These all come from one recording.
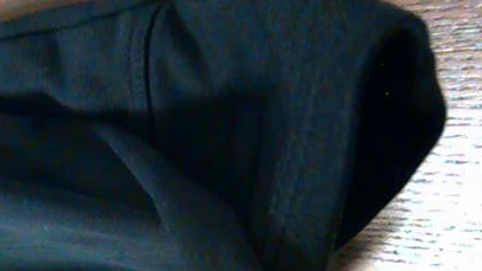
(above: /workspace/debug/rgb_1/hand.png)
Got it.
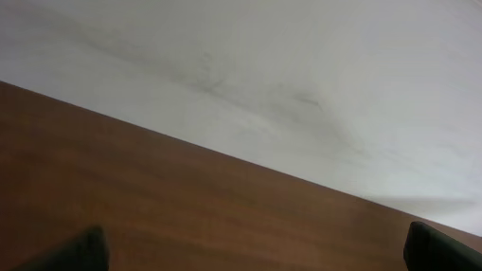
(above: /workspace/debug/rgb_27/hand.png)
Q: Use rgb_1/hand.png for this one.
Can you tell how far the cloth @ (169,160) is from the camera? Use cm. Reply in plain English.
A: 10.6 centimetres, roughly.
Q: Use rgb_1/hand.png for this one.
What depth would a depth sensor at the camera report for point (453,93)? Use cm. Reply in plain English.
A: About 9.1 centimetres from the camera.
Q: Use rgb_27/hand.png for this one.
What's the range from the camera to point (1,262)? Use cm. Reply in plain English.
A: That's 31.5 centimetres.
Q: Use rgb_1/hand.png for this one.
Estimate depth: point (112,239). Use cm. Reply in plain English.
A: The depth is 11.2 centimetres.
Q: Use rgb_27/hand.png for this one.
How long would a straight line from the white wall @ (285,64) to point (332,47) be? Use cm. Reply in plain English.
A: 5.7 centimetres or so.
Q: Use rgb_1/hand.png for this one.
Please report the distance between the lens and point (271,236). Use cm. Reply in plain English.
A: Maybe 8.6 centimetres.
